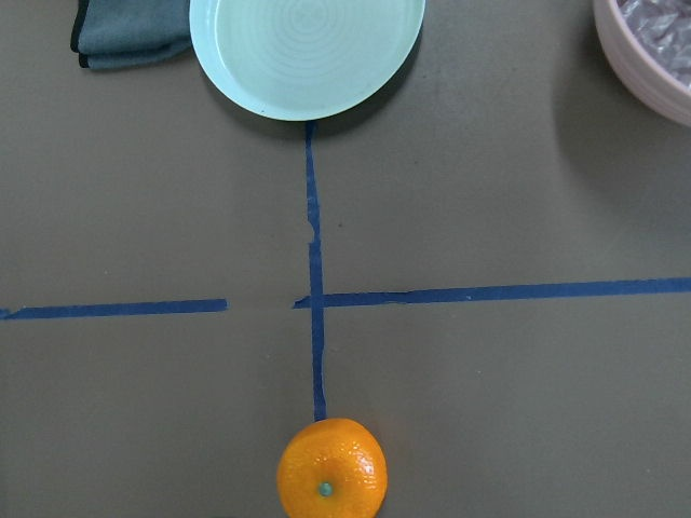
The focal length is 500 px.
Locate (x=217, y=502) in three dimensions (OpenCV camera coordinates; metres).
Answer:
(-0.100, 0.189, 0.385)

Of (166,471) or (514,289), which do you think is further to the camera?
(166,471)

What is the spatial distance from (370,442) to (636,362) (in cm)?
19.2

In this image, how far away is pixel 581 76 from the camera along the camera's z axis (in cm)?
36.5

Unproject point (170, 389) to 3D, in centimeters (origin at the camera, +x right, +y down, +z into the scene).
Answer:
(-14.1, 10.5, 39.8)

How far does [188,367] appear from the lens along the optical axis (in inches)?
15.63

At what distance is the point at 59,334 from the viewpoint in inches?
16.43

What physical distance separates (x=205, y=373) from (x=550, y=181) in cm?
30.0

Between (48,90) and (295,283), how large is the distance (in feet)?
0.928

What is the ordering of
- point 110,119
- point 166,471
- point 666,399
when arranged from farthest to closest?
1. point 110,119
2. point 166,471
3. point 666,399

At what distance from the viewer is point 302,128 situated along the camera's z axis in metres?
0.397

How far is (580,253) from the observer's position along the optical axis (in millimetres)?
356

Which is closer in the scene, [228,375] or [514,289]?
[514,289]

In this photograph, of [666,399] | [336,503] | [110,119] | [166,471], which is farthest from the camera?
[110,119]

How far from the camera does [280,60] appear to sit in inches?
15.74

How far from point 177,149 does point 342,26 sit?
166mm

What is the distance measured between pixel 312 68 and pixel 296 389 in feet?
0.823

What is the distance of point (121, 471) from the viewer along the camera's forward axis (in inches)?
15.72

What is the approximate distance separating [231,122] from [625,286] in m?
0.322

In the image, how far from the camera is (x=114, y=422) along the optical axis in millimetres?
404

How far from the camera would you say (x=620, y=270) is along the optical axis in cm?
35.1

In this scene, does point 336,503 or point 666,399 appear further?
point 666,399

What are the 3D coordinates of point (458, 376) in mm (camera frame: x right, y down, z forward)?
(81, 86, 363)
